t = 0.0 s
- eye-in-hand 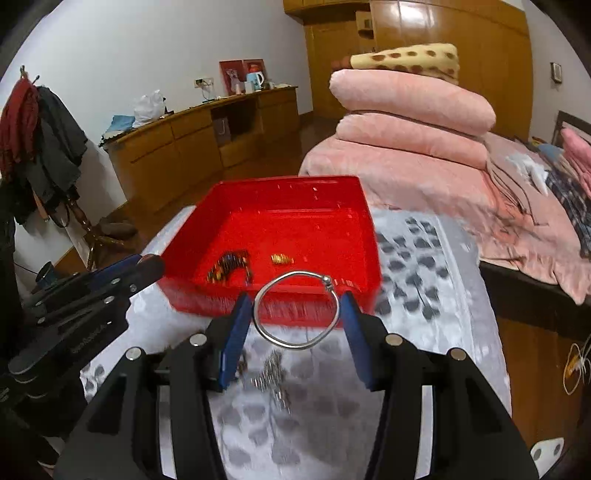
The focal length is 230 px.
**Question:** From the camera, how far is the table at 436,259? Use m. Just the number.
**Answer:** 0.276

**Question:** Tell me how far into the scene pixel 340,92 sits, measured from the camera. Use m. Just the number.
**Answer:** 0.722

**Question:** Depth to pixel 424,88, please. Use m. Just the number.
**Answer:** 0.554

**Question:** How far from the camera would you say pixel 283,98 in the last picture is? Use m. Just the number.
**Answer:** 2.199

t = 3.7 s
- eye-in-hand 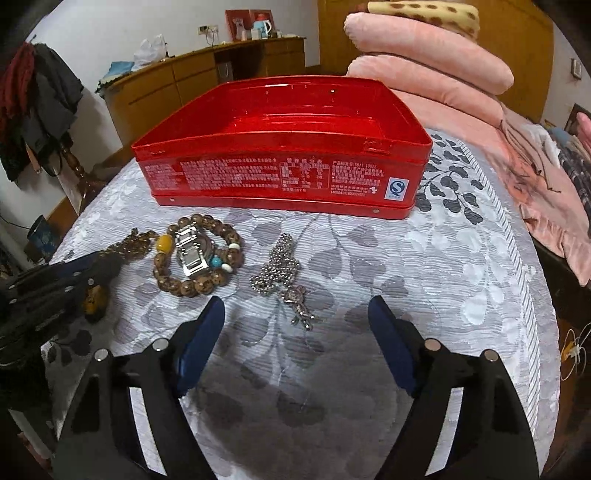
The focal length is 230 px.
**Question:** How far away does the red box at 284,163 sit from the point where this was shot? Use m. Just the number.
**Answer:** 0.146

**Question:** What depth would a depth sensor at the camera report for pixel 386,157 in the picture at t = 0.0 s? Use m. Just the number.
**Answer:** 0.712

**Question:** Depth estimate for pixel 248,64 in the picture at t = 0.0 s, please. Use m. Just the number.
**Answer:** 2.080

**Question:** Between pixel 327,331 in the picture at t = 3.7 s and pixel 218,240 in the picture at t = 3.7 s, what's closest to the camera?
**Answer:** pixel 327,331 in the picture at t = 3.7 s

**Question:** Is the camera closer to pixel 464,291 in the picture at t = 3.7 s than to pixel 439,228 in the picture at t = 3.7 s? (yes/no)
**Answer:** Yes

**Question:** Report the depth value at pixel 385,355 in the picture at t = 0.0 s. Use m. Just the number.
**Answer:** 0.071

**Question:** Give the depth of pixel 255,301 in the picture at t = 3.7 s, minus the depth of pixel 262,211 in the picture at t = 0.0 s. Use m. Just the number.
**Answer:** -0.273

